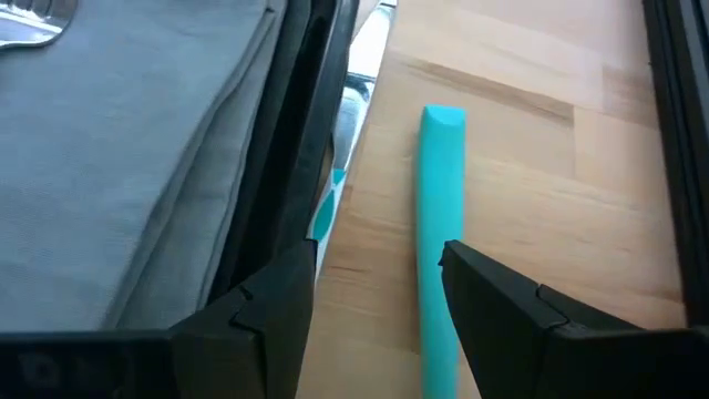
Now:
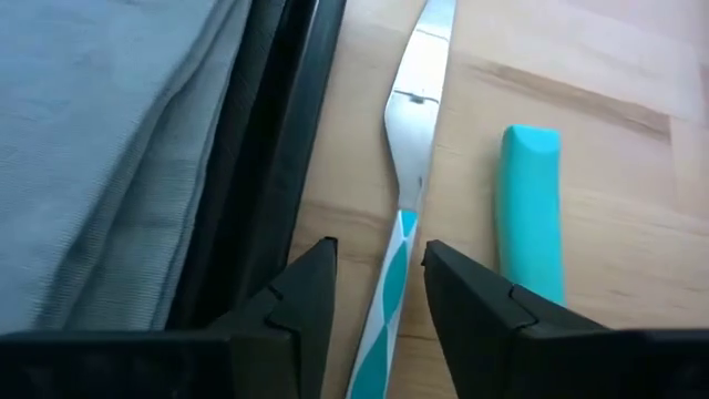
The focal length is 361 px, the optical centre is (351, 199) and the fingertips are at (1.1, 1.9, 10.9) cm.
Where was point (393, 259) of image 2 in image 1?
[323, 204]
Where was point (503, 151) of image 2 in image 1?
[421, 126]
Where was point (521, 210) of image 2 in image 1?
[430, 169]
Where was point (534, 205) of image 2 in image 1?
[441, 166]
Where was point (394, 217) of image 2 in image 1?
[328, 175]
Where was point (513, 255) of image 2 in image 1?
[424, 209]
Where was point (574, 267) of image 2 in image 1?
[482, 222]
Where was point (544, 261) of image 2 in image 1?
[447, 209]
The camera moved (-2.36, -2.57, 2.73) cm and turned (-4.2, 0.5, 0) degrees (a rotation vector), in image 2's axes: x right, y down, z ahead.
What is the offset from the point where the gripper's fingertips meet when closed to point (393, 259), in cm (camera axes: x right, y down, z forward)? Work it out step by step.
Match in image 1: (323, 204)
Lens distortion: small
Corrected for the turn = (323, 204) rotated by (4.2, -0.5, 0) degrees = (320, 178)
Parallax in y = 178 - 259 = -81 px
Pixels from centre = 178 - 199 = -21 px
Depth = (focal length * move down - pixels from centre * move ahead) / parallax = (361 * (-2.57) - (-21) * 2.73) / (-81) = (-927.77 - (-57.33)) / (-81) = -870.44 / (-81) = 10.7 cm
Right of the camera = (x - centre x) * depth / focal length = (393 - 351) * 10.7 / 361 = 1.2 cm
Down from the camera = (y - centre y) * depth / focal length = (259 - 199) * 10.7 / 361 = 1.8 cm
From the fingertips = (right, down, depth) - fingertips = (1.2, 1.8, 10.7) - (1.1, 1.9, 10.9) = (0.1, -0.1, -0.2) cm
Between the fingers? yes
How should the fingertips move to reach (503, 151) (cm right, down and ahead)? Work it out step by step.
Match in image 1: (421, 126)
Lens distortion: small
Corrected for the turn = (421, 126) rotated by (4.2, -0.5, 0) degrees = (419, 98)
Parallax in x = 419 - 503 = -84 px
Pixels from centre = 419 - 351 = 68 px
Depth = (focal length * move right - pixels from centre * move ahead) / parallax = (361 * (-2.36) - 68 * 2.73) / (-84) = (-851.96 - 185.64) / (-84) = -1037.6 / (-84) = 12.4 cm
Right of the camera = (x - centre x) * depth / focal length = (503 - 351) * 12.4 / 361 = 5.2 cm
Down from the camera = (y - centre y) * depth / focal length = (151 - 199) * 12.4 / 361 = -1.6 cm
From the fingertips = (right, down, depth) - fingertips = (5.2, -1.6, 12.4) - (1.1, 1.9, 10.9) = (4.1, -3.5, 1.5) cm
Between the fingers? no
